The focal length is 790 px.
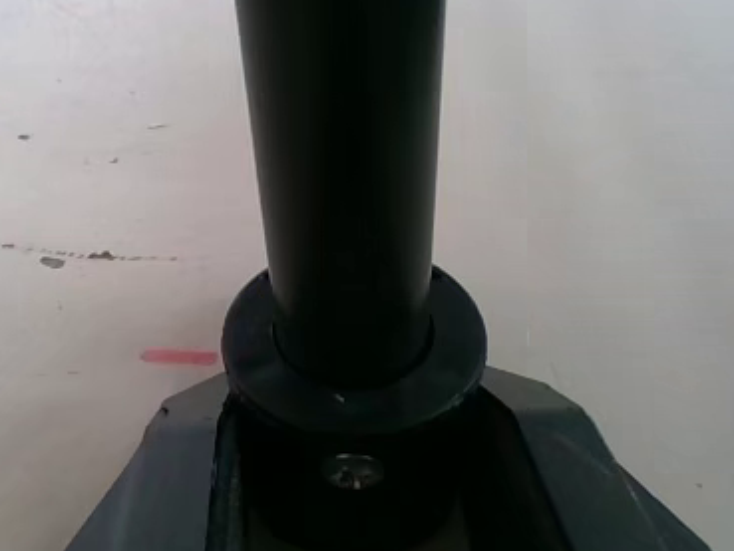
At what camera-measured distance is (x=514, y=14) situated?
209 millimetres

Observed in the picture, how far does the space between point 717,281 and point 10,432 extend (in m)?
0.115

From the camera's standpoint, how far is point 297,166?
0.067 meters

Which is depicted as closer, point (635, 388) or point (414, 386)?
point (414, 386)

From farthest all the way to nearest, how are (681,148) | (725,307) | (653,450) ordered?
(681,148)
(725,307)
(653,450)

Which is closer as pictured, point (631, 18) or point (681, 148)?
point (681, 148)

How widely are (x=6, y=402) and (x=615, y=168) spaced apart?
4.74 inches

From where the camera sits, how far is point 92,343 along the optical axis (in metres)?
0.118

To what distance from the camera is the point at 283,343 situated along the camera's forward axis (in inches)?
3.23

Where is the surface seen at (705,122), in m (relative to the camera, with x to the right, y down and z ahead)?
(0.070, -0.032, 0.175)

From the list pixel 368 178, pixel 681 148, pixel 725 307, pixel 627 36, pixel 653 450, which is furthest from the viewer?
pixel 627 36

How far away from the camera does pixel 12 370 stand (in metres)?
0.113

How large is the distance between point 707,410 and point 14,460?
98 millimetres

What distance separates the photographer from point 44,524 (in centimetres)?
9.5

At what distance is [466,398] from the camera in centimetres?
7.9

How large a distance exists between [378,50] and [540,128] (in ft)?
0.383

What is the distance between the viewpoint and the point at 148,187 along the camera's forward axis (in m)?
0.149

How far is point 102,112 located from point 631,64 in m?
0.122

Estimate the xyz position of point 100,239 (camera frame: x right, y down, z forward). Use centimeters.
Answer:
(-4.7, -0.6, 13.6)

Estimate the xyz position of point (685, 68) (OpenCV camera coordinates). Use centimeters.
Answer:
(7.2, -4.7, 19.1)

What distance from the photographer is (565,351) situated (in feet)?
0.409

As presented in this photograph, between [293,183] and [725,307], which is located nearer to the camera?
[293,183]

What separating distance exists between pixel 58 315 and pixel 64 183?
0.126ft
